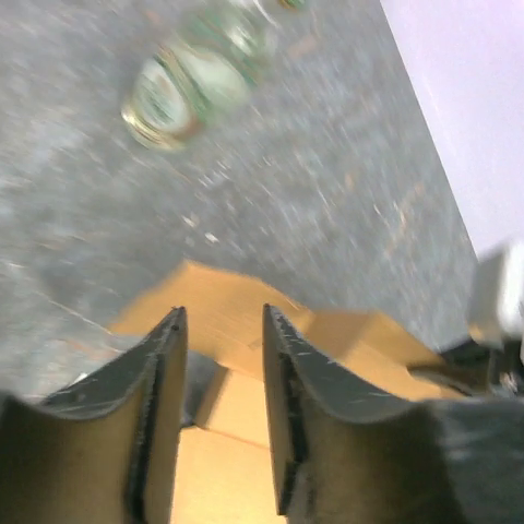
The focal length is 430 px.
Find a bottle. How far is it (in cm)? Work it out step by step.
Location: (206, 68)
Endpoints: (175, 32), (251, 95)
Span in pixels = sqrt((251 - 175)^2 + (95 - 32)^2) = 99 px
True span: about 6.3 cm
Distance from the camera = focal length * true span / span in pixels = 430 * 6.3 / 99 = 27.4 cm
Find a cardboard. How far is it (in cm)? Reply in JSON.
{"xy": [224, 485], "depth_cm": 32.5}
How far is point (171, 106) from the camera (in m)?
0.299
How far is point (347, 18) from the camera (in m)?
0.612
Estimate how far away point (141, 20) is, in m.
0.383
